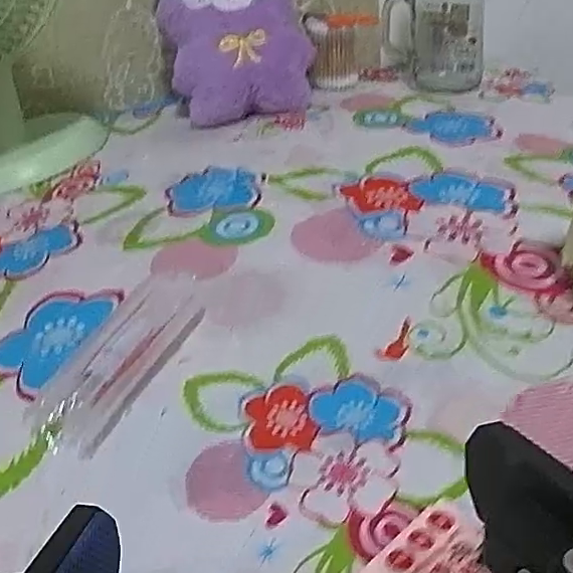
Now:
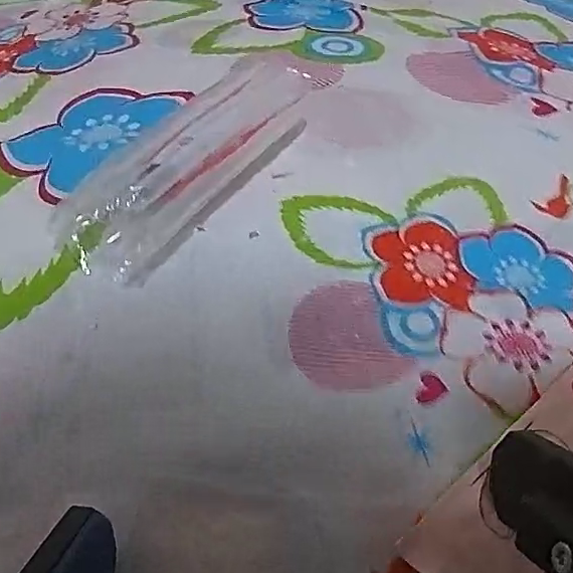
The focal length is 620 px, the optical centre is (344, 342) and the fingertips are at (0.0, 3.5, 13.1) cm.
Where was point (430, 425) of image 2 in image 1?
[275, 540]
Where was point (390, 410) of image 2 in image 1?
[249, 532]
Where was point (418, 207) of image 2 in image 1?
[282, 372]
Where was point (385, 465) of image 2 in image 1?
[244, 572]
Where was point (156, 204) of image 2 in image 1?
[92, 402]
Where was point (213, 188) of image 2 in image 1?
[131, 383]
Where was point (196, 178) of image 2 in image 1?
[117, 379]
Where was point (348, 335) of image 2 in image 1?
[223, 481]
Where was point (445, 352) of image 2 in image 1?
[290, 485]
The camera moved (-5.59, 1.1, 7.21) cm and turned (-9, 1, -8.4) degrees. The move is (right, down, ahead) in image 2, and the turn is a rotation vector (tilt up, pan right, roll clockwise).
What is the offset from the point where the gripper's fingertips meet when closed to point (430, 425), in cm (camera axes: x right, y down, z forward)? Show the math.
Same point in image 1: (275, 540)
Lens distortion: small
Without the rotation = (275, 540) rotated by (9, -1, 8.4) degrees = (246, 425)
Disparity in x = 246 − 430 = -184 px
Pixels from centre = 246 − 344 = -98 px
Depth = (focal length × move right − pixels from centre × move ahead) / disparity = (620 × (-5.59) − (-98) × 7.21) / (-184) = (-3465.8 − (-706.58)) / (-184) = -2759.22 / (-184) = 15.0 cm
Right of the camera = (x − centre x) × depth / focal length = (430 − 344) × 15.0 / 620 = 2.1 cm
Down from the camera = (y − centre y) × depth / focal length = (425 − 342) × 15.0 / 620 = 2.0 cm
From the fingertips = (right, down, depth) − fingertips = (2.1, 2.0, 15.0) − (0.0, 3.5, 13.1) = (2.1, -1.5, 1.9) cm
Would the fingertips close on that exact spot? no
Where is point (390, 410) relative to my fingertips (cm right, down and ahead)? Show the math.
Same point in image 1: (249, 532)
Lens distortion: small
Without the rotation = (249, 532) rotated by (9, -1, 8.4) degrees = (222, 414)
Disparity in x = 222 − 390 = -168 px
Pixels from centre = 222 − 344 = -122 px
Depth = (focal length × move right − pixels from centre × move ahead) / disparity = (620 × (-5.59) − (-122) × 7.21) / (-168) = (-3465.8 − (-879.62)) / (-168) = -2586.18 / (-168) = 15.4 cm
Right of the camera = (x − centre x) × depth / focal length = (390 − 344) × 15.4 / 620 = 1.1 cm
Down from the camera = (y − centre y) × depth / focal length = (410 − 342) × 15.4 / 620 = 1.7 cm
From the fingertips = (right, down, depth) − fingertips = (1.1, 1.7, 15.4) − (0.0, 3.5, 13.1) = (1.1, -1.8, 2.3) cm
Would the fingertips close on that exact spot? no
